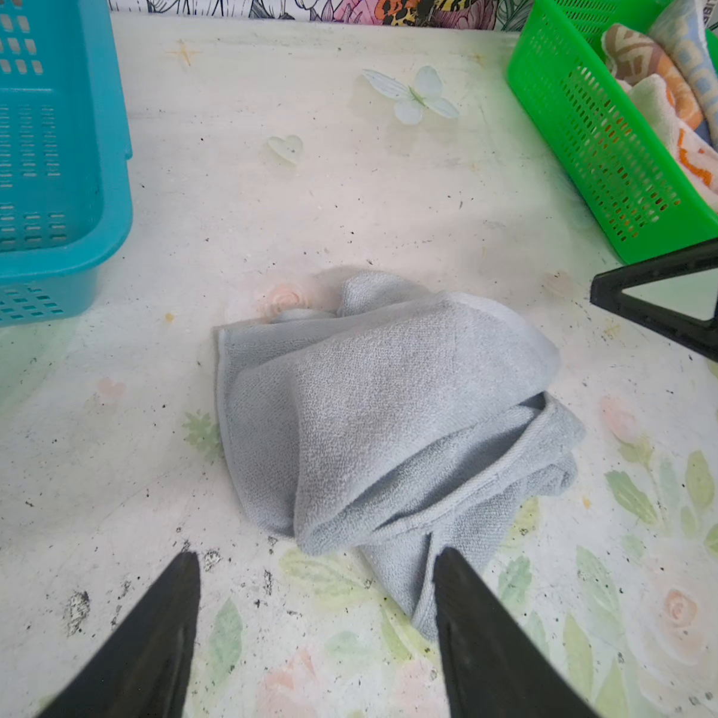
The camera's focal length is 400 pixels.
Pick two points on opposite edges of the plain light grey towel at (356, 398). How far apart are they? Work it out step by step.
Real span ~ 21.5 cm
Opposite edges: (246, 325), (519, 506)
Apparent span = sqrt((519 - 246)**2 + (506 - 325)**2) = 328 px
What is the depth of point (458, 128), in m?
0.459
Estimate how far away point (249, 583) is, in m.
0.239
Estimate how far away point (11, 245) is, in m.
0.275
